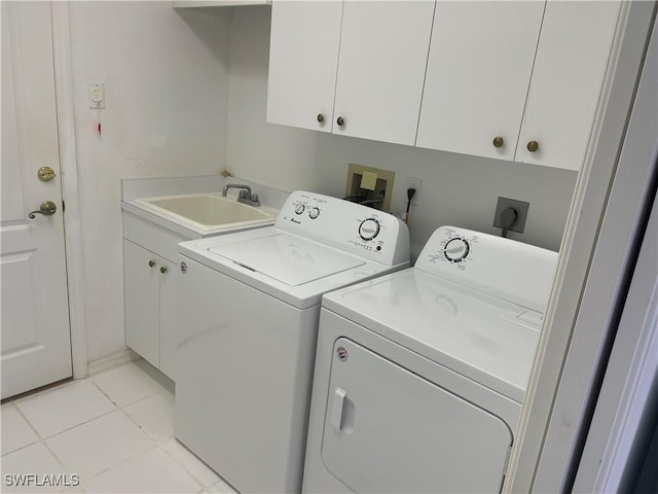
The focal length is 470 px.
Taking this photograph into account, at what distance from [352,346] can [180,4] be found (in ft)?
6.13

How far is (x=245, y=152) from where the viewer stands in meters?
2.63

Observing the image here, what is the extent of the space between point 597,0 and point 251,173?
6.08 feet

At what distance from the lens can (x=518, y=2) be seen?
49.1 inches

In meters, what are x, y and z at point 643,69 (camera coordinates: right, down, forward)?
(0.33, -0.19, 0.50)

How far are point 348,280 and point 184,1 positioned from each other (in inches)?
63.4

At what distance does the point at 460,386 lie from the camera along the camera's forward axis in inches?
44.6

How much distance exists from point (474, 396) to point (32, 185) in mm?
1980

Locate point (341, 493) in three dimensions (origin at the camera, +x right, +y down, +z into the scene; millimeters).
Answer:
(40, 771, 1480)

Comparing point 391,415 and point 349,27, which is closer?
point 391,415

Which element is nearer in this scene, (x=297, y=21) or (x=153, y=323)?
(x=297, y=21)

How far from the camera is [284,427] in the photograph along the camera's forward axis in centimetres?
155

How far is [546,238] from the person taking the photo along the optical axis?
1.61 metres

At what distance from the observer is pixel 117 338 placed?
254 cm

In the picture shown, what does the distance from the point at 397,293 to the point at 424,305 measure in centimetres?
11

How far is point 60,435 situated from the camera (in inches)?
80.4

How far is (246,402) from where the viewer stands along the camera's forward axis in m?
1.67

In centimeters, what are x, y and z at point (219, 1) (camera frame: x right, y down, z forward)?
(-48, -106, 205)

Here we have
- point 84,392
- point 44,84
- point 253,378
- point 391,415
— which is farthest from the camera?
point 84,392

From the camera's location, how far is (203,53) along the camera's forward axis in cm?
247

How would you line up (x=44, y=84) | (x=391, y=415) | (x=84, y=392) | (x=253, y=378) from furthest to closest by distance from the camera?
1. (x=84, y=392)
2. (x=44, y=84)
3. (x=253, y=378)
4. (x=391, y=415)

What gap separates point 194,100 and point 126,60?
1.28 feet

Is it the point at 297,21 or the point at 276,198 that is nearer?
the point at 297,21
